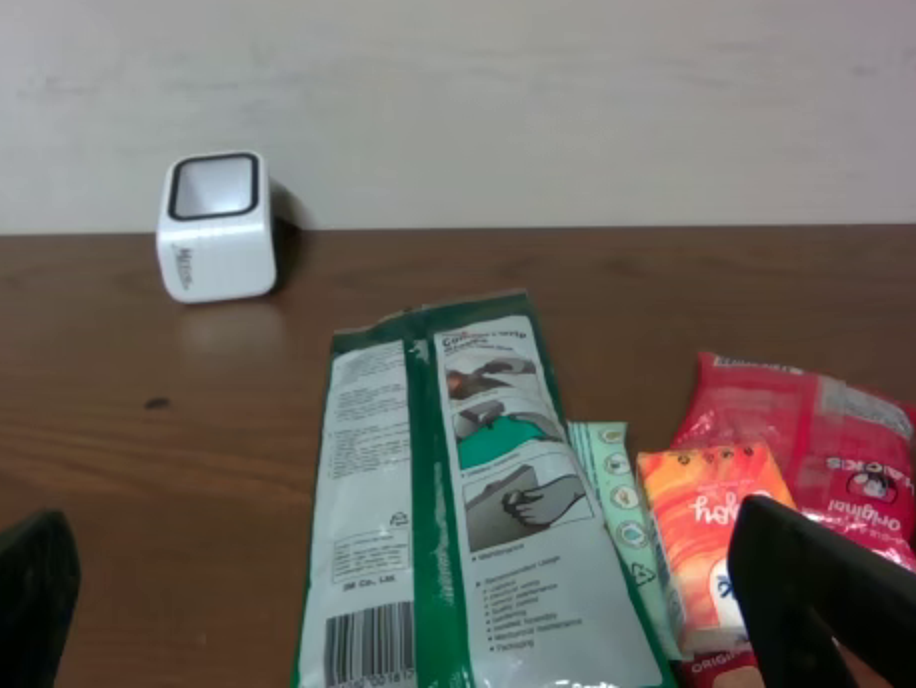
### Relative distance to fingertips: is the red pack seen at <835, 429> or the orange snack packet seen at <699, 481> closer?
the orange snack packet

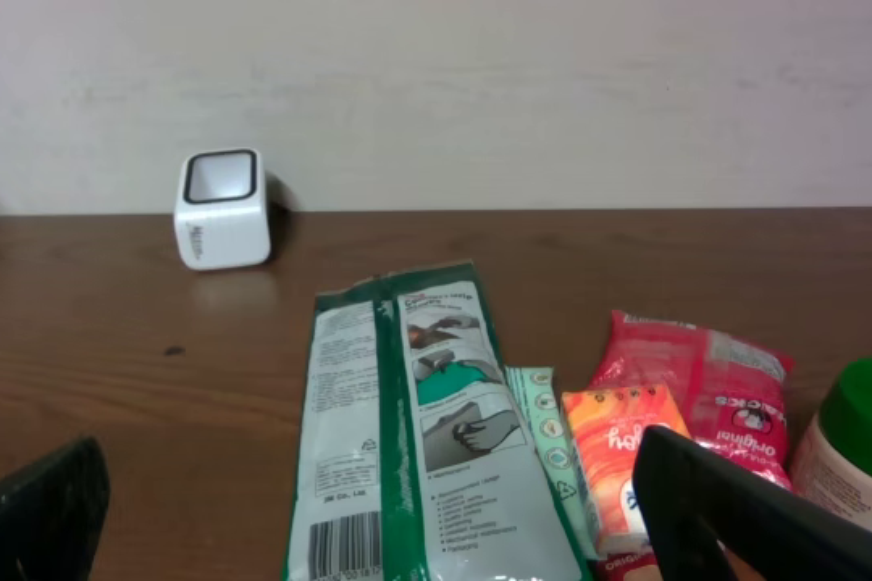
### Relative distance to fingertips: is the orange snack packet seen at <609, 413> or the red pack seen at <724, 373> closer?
the orange snack packet

